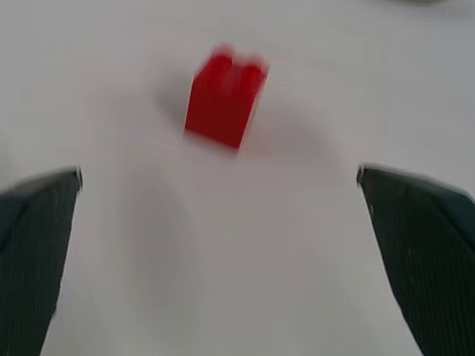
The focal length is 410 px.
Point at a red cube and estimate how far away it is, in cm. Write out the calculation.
Location: (228, 84)
Edge pixels: (207, 138), (237, 60)
Size in the image = sqrt((237 - 207)^2 + (138 - 60)^2) = 84 px
Physical size: about 4.4 cm
Depth = focal length * physical size / size in the image = 410 * 4.4 / 84 = 21.5 cm
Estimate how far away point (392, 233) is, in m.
0.086
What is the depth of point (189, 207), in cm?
19.2
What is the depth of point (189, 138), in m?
0.231
